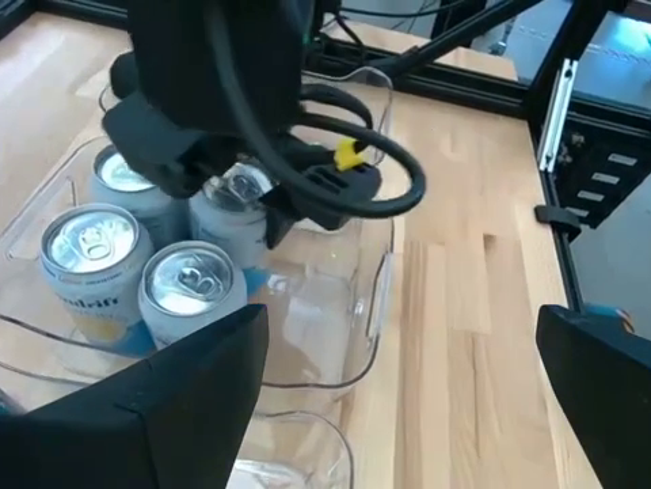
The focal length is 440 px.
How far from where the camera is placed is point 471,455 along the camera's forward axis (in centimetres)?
34.8

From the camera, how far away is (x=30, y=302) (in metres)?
0.393

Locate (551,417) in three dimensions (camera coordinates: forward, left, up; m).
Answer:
(0.373, -0.203, -0.156)

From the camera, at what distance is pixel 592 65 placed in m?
2.680

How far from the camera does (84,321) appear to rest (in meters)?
0.315

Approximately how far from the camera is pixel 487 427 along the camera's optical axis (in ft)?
1.192

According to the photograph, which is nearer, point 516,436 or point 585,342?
point 585,342

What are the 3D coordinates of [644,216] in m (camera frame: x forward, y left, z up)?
(1.859, -1.459, 0.128)

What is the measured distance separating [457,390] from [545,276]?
18.4cm

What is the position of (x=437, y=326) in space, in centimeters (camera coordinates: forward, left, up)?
(41.9, -11.0, -8.0)

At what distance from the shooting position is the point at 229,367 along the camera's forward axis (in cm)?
8.4

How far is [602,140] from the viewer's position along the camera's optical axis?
2.166 feet

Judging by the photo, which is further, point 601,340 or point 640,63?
point 640,63

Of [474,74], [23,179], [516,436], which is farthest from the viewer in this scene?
[474,74]

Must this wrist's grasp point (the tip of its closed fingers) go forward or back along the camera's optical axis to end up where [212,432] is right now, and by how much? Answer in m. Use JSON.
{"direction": "back", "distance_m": 0.030}

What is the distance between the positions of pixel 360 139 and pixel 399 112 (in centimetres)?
41.1

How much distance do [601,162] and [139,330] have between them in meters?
0.711

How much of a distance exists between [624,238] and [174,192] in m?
2.044

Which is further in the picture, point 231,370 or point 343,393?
point 343,393

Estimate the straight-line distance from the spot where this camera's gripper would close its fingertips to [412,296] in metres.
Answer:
0.337

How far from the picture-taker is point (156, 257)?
287 millimetres

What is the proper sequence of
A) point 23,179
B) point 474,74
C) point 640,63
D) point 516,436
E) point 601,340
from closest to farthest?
point 601,340 → point 516,436 → point 23,179 → point 474,74 → point 640,63

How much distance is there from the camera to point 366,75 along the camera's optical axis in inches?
25.27

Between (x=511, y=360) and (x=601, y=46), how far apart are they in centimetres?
332.6

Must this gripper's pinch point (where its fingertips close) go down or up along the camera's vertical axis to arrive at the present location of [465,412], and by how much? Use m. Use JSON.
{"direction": "down", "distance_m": 0.126}

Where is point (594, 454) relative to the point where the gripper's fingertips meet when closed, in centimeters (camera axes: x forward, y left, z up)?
(-2.5, -3.3, -2.2)

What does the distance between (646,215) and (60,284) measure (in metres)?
2.281
